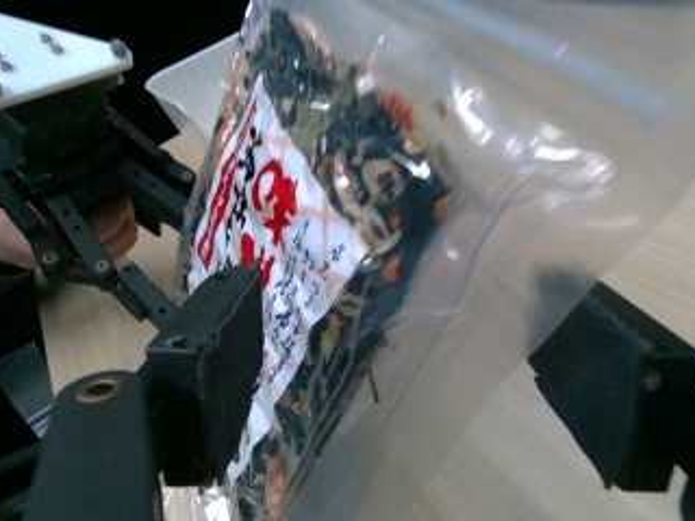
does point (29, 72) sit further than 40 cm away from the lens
no
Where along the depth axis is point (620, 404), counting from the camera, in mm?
approximately 71 mm
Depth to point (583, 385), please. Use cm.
approximately 8.0 cm
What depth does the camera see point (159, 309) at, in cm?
approximately 21.4 cm
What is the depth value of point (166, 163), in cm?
approximately 25.7 cm
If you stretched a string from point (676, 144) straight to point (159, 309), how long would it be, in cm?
approximately 28.9 cm
